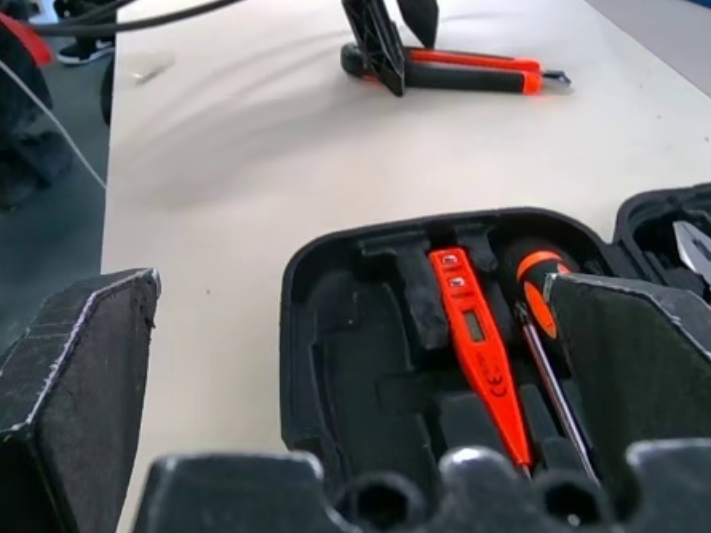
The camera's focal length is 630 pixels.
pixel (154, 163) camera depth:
37.5 cm.
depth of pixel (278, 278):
30.2 cm.
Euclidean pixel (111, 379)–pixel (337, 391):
16.8 cm.
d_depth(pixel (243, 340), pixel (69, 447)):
21.3 cm.
